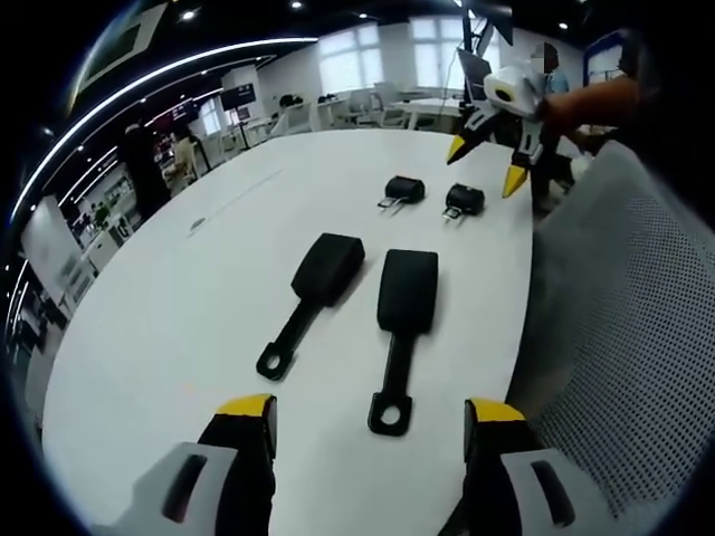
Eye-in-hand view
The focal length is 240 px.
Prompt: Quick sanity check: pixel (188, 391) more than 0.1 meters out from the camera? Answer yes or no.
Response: yes

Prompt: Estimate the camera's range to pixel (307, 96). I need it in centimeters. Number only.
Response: 325.6

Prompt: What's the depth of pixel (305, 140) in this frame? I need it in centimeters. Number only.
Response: 72.8

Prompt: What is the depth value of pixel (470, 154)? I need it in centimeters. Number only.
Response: 47.3

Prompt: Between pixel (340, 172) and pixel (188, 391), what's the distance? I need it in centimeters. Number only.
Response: 45.8

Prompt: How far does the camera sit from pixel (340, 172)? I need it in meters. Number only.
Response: 0.451

